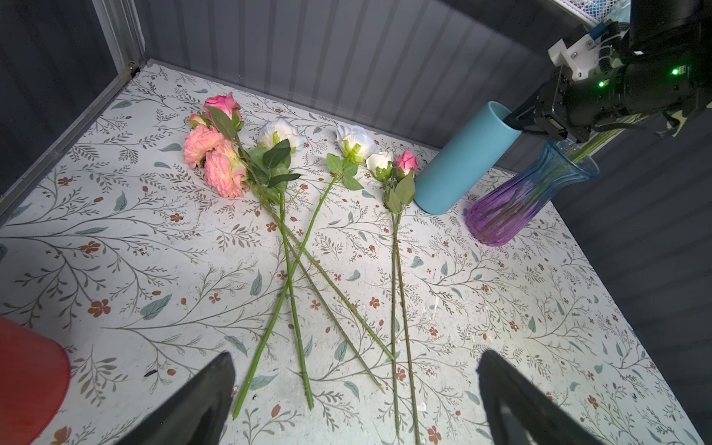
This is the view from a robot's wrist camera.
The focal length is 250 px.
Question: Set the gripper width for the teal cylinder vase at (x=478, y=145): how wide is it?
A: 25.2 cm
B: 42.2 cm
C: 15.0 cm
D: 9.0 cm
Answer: D

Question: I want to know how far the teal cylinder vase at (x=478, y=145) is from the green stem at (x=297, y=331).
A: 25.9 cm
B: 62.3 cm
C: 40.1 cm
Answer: C

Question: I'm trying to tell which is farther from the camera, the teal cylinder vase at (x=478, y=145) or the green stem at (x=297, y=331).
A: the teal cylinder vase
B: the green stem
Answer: A

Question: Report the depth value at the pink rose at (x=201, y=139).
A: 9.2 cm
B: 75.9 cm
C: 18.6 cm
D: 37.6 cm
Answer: D

